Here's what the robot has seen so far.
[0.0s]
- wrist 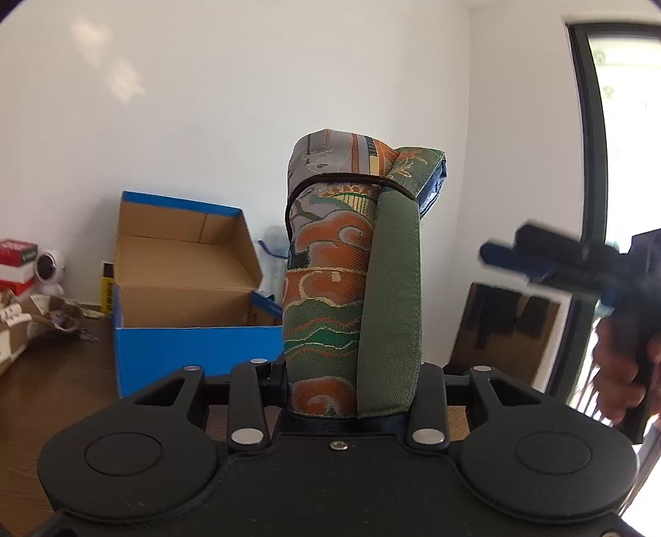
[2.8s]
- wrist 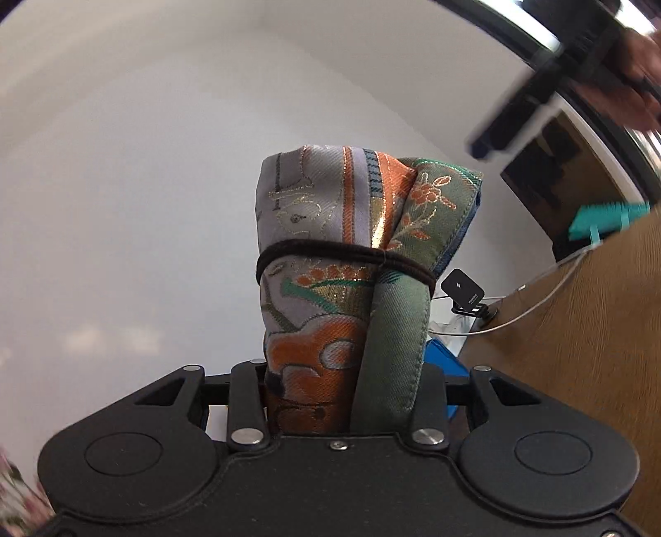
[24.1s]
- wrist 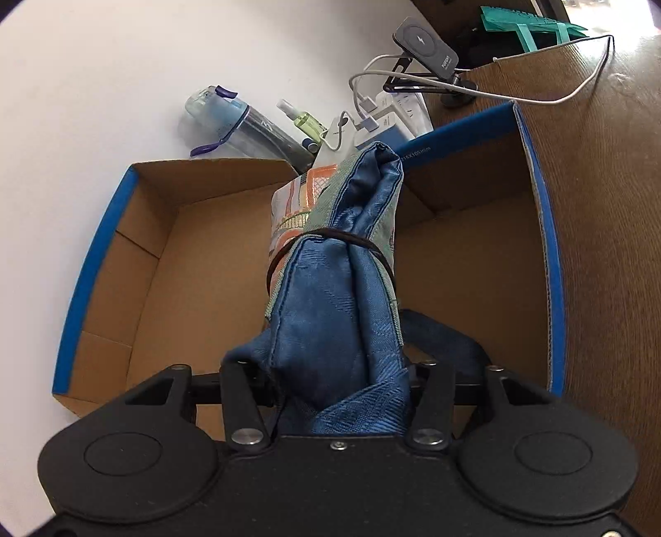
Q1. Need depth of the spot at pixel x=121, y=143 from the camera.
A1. Roughly 31.2 centimetres from the viewpoint.

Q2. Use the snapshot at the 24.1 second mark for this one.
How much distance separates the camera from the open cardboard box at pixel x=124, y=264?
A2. Around 29.0 centimetres.

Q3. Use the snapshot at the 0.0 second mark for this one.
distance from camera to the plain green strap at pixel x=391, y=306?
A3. Looks like 8.2 centimetres.

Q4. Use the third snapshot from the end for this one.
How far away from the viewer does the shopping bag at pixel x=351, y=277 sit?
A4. Approximately 9.1 centimetres.

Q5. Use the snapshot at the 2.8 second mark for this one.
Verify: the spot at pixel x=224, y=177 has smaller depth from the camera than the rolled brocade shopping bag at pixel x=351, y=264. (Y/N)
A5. N

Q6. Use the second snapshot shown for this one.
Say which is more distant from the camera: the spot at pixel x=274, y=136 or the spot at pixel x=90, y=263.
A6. The spot at pixel x=274, y=136.

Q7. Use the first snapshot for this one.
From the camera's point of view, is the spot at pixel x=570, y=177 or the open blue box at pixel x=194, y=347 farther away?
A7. The spot at pixel x=570, y=177 lies farther out.

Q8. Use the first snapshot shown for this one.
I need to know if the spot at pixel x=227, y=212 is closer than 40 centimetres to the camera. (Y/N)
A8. N

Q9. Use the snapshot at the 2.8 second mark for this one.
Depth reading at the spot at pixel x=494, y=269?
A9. The camera is 102.6 centimetres from the spot at pixel x=494, y=269.

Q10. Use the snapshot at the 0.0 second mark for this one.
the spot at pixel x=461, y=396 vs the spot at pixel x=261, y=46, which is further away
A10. It's the spot at pixel x=261, y=46.

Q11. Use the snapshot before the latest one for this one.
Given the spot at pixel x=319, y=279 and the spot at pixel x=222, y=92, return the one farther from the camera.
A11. The spot at pixel x=222, y=92 is the more distant one.

